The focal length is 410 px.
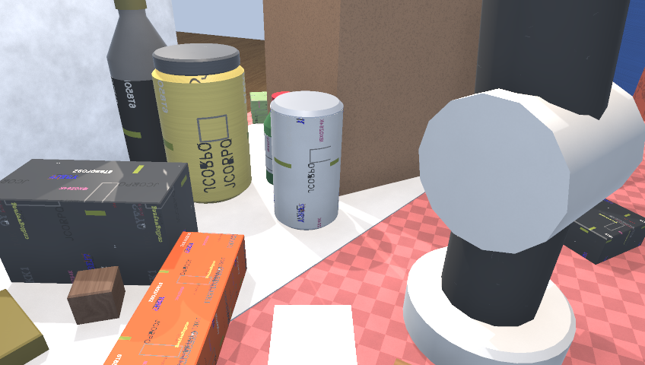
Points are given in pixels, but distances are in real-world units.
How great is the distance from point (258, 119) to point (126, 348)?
0.457 meters

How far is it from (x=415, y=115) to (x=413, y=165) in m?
0.065

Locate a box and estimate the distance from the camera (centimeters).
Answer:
(93, 218), 29.6 centimeters

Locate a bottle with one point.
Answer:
(136, 80)

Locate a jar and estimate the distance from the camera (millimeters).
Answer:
(204,117), 386 millimeters

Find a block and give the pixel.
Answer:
(96, 295)

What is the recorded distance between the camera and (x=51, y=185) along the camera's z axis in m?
0.306

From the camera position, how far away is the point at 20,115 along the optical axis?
692 mm

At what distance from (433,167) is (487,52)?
67mm

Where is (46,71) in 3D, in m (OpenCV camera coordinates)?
(-0.487, -0.195, 0.718)

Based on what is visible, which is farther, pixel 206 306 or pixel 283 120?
pixel 283 120

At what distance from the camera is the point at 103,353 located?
272 millimetres

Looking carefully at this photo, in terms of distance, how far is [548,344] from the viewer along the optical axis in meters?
0.245

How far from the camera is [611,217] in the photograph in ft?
1.254

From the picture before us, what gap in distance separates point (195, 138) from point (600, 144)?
1.070 feet

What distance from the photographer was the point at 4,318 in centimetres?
27.5

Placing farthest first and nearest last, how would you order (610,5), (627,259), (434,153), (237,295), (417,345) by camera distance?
(627,259), (237,295), (417,345), (434,153), (610,5)

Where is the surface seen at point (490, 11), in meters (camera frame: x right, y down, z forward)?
(0.082, -0.084, 0.200)

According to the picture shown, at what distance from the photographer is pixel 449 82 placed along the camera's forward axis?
0.459 meters

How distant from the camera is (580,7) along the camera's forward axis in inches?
6.89

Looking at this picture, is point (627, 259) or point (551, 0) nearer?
point (551, 0)
